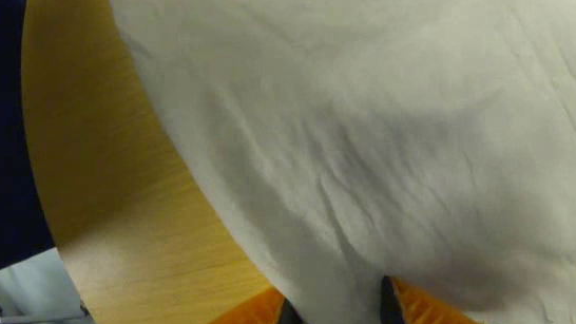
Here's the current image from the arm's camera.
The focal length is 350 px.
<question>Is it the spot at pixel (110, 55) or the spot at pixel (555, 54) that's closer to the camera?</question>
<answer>spot at pixel (555, 54)</answer>
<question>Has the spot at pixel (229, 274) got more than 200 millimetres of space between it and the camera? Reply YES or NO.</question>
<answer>NO</answer>
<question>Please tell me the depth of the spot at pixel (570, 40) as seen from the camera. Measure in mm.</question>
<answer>108</answer>
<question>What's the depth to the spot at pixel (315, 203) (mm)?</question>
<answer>126</answer>
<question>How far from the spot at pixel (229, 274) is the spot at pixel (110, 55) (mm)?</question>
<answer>124</answer>
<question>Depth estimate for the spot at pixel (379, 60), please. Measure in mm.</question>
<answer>120</answer>
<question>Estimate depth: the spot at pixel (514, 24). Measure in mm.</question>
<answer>112</answer>
